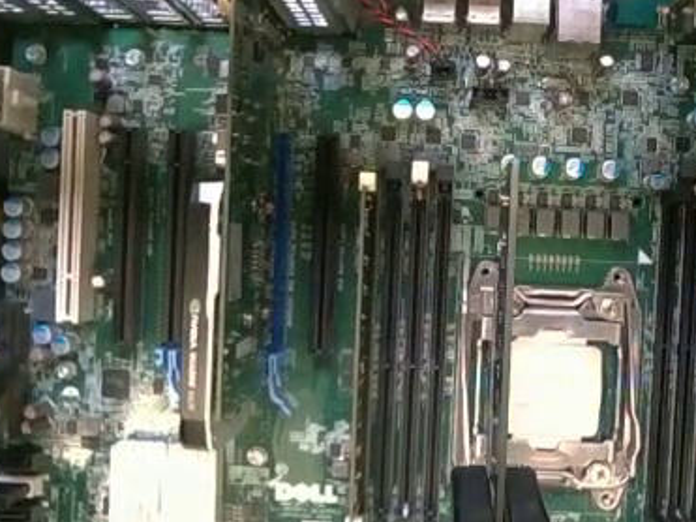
- lens-to-CPU socket at column 559, row 385 distance: 0.296m
- point column 55, row 126 camera depth: 0.320m
- distance between the CPU socket at column 559, row 385 and point column 27, row 288: 0.227m
- point column 182, row 502 distance from point column 72, row 346: 0.080m
- point column 678, row 380 ↔ point column 105, row 85 distance: 0.270m
